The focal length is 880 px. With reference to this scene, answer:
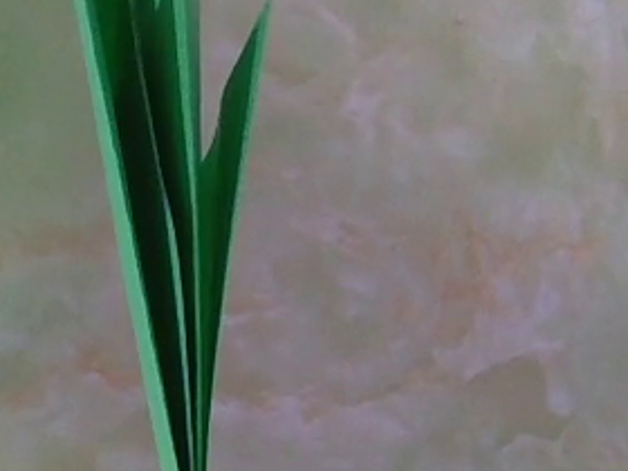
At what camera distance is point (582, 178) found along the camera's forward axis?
32.7 cm

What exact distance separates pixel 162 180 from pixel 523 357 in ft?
0.725

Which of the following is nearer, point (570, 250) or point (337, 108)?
point (337, 108)

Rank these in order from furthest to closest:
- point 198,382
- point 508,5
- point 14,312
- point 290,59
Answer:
1. point 508,5
2. point 290,59
3. point 14,312
4. point 198,382

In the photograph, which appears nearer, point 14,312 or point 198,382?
point 198,382

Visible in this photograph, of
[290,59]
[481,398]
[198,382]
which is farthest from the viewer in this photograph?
[481,398]

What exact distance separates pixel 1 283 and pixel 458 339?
0.146 metres

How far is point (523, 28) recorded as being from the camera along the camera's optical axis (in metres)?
0.318

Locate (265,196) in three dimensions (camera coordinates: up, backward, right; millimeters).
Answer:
(11, -243, -14)

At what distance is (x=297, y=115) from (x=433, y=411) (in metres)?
0.098

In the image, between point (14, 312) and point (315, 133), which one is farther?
point (315, 133)

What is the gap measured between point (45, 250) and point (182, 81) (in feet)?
0.385

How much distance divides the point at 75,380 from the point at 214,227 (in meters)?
0.119

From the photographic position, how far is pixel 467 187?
29.1 cm

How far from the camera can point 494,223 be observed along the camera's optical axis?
29.7 centimetres

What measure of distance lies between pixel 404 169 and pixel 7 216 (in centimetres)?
12.7

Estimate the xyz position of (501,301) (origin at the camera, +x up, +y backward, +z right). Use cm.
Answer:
(-2.2, -29.3, 5.9)

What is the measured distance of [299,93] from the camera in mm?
255

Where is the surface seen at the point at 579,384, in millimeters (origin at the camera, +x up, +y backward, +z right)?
(-51, -311, 89)

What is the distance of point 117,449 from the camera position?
206mm

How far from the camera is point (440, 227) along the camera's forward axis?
0.282m

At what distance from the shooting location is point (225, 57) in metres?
0.242

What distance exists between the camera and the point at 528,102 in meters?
0.315
